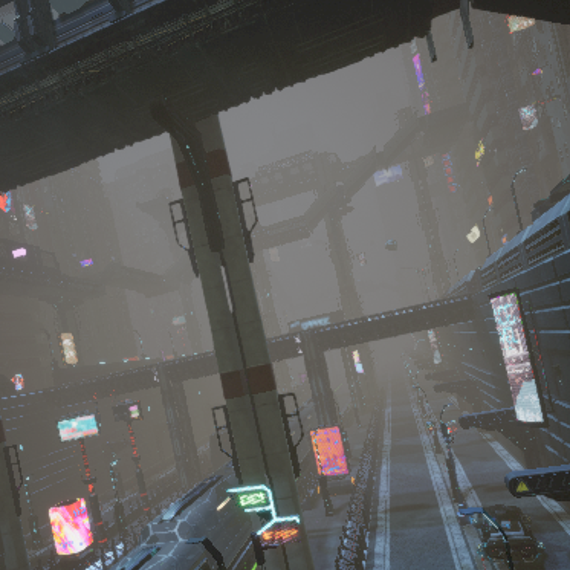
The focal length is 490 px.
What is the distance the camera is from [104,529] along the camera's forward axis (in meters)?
32.5

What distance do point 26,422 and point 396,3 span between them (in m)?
42.4

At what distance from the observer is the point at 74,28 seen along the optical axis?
637 inches

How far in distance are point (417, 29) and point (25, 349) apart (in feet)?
189

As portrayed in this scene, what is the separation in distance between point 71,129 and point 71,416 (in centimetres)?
2009

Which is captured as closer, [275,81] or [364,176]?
[275,81]

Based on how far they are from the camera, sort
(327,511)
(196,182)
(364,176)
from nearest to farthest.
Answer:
(196,182)
(327,511)
(364,176)

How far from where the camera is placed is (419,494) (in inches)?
1192

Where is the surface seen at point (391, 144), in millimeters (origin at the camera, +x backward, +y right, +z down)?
(-75468, 15003, -19453)

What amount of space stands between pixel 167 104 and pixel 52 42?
3907 millimetres

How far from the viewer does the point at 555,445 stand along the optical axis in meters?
23.4

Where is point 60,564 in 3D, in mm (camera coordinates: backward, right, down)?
(-26070, -13363, 16629)

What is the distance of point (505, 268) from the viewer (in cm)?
2864

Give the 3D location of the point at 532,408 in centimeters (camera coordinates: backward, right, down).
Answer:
(-2645, 1310, 680)

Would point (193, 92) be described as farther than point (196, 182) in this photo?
No

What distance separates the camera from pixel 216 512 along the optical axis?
19.8 m

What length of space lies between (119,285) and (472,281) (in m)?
51.2

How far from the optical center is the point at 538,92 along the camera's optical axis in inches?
2150

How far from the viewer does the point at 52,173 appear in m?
21.3

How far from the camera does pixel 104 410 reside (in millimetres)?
53632

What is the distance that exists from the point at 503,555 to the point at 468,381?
26400mm

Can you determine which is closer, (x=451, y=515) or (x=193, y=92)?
(x=193, y=92)

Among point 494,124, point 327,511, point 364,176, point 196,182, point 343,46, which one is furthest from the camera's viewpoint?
point 364,176
